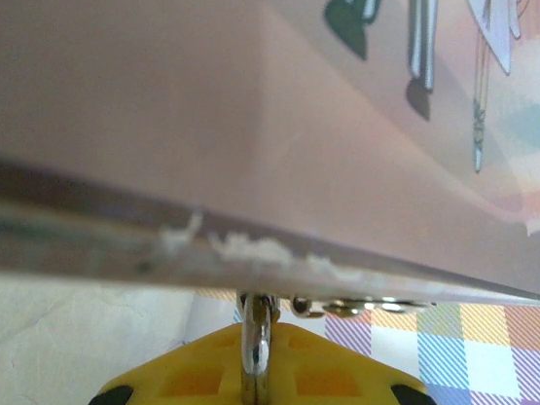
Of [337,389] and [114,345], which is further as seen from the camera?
[114,345]

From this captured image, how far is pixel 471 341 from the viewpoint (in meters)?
0.73

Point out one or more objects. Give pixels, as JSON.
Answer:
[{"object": "small brass-gold padlock", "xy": [259, 335]}]

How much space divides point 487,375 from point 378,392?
799 mm

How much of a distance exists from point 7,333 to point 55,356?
0.06 meters

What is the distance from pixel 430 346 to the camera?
0.73 m

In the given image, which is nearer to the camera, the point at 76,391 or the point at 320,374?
the point at 320,374

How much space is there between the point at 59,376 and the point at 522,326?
32.32 inches

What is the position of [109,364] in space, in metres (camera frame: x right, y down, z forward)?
(-0.138, 0.140, 0.324)

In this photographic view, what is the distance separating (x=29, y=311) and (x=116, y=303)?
126 millimetres

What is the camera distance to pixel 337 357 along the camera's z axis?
71mm

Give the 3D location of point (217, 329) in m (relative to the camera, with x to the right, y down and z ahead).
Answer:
(-0.098, 0.237, 0.713)

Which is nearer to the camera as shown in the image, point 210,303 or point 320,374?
point 320,374

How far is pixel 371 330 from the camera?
0.74m

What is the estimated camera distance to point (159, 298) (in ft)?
1.48

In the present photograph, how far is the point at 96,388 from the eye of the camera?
0.31 m

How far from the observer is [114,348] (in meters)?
0.33

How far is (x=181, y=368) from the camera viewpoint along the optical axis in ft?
0.23
